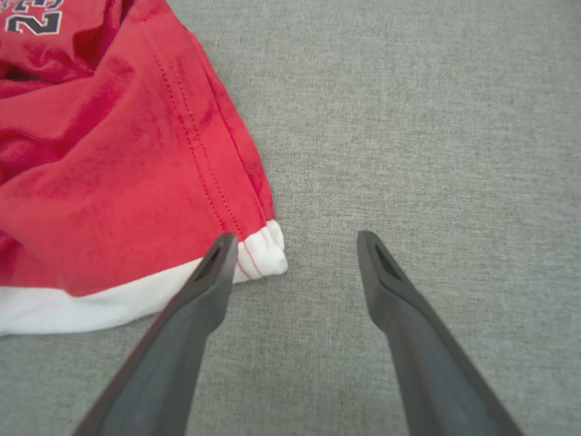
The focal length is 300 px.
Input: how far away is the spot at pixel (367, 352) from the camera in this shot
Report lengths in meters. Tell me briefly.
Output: The spot at pixel (367, 352) appears at a camera distance of 0.113 m.
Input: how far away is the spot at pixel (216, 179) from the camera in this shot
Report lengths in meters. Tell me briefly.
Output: The spot at pixel (216, 179) appears at a camera distance of 0.120 m.
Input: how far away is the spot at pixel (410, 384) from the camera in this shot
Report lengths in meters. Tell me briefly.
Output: The spot at pixel (410, 384) appears at a camera distance of 0.067 m.
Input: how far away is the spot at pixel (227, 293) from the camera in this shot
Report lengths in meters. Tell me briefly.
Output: The spot at pixel (227, 293) appears at a camera distance of 0.091 m.
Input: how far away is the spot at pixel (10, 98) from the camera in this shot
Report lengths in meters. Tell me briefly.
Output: The spot at pixel (10, 98) appears at a camera distance of 0.128 m.
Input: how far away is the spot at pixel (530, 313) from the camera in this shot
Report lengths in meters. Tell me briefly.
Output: The spot at pixel (530, 313) appears at a camera distance of 0.114 m.
